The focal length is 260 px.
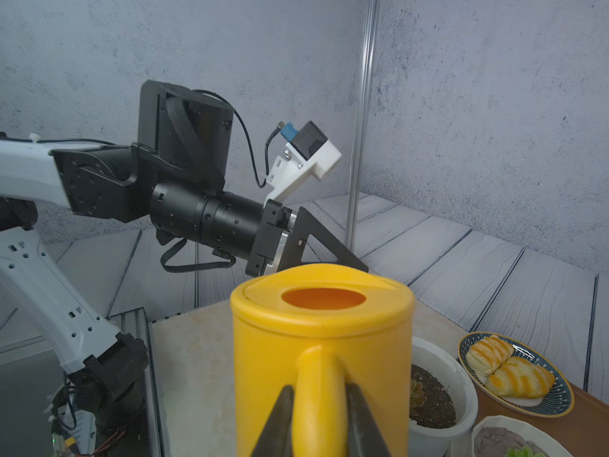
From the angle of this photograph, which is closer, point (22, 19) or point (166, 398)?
point (166, 398)

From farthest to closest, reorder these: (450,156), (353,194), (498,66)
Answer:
(353,194) → (450,156) → (498,66)

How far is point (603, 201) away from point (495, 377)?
17.51 inches

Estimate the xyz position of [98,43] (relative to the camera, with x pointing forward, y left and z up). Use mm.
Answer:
(623, 455, 381)

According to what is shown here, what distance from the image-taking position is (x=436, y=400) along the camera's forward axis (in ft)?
1.202

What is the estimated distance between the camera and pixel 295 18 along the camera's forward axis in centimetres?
80.3

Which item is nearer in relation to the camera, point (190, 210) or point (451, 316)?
point (190, 210)

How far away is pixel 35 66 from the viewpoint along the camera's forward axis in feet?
1.943

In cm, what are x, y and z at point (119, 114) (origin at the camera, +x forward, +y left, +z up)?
(67.7, 45.3, 26.0)

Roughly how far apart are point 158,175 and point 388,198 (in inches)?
33.57

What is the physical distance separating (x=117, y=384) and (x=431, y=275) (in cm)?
75.3

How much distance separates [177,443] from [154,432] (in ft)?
0.141

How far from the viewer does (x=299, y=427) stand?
0.193 ft

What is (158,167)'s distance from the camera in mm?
249

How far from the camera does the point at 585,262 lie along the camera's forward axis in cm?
57.3

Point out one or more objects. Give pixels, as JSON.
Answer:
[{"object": "yellow watering can", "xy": [322, 355]}]

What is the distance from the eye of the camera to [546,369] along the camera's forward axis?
0.474 meters

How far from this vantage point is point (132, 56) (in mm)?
653
